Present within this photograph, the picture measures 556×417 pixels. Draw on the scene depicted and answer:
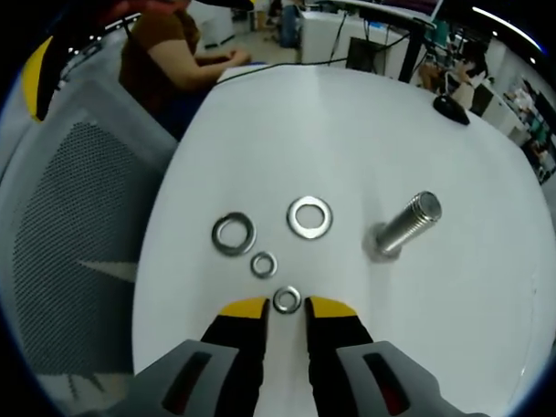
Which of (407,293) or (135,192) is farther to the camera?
(135,192)

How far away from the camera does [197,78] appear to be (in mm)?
429

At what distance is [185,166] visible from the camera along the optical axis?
0.185 meters

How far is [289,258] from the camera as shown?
0.136 metres

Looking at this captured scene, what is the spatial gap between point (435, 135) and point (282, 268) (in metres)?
0.291

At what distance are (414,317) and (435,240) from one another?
2.92 inches

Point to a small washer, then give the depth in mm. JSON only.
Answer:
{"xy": [287, 299], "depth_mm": 122}

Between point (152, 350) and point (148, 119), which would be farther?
point (148, 119)

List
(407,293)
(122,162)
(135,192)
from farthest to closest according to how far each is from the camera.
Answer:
(135,192)
(122,162)
(407,293)

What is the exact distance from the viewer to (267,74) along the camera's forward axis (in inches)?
11.27

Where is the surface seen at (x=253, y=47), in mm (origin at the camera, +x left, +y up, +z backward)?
(463, 2983, -2646)

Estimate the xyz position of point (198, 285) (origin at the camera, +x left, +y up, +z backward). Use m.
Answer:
(0.060, -0.057, -0.128)

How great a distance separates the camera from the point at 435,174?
170 millimetres

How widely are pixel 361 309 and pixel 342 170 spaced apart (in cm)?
12.3

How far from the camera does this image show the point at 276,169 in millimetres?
176

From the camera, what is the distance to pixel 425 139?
200mm

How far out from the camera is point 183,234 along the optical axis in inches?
5.85

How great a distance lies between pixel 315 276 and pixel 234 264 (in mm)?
60
